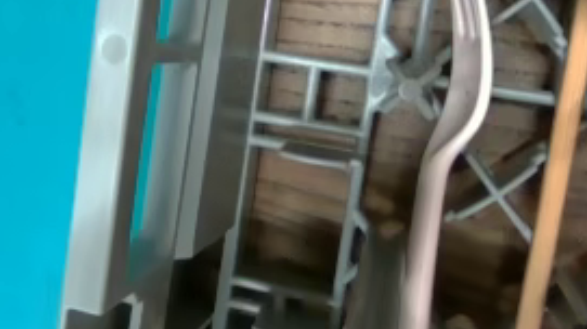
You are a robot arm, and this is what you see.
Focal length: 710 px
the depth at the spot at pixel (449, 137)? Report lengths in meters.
~0.19 m.
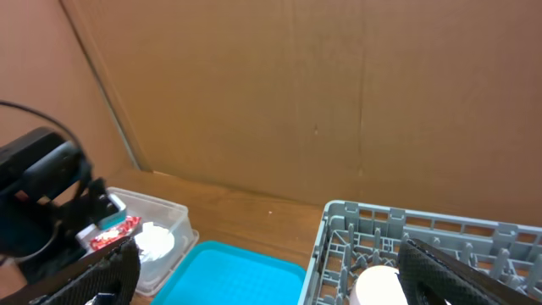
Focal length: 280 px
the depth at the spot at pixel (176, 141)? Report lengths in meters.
~0.90 m.
